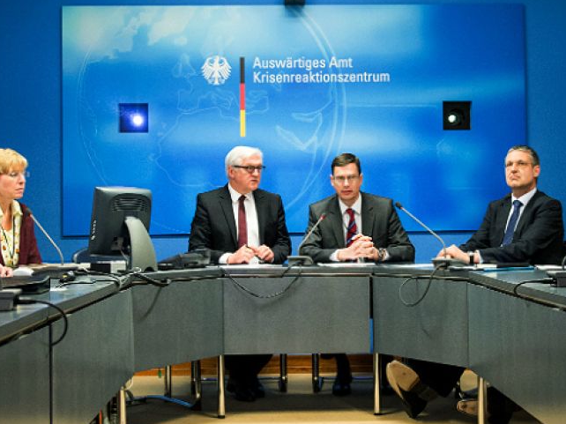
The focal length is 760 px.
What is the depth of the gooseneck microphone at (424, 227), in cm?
347.3
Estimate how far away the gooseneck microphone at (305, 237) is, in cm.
394.9
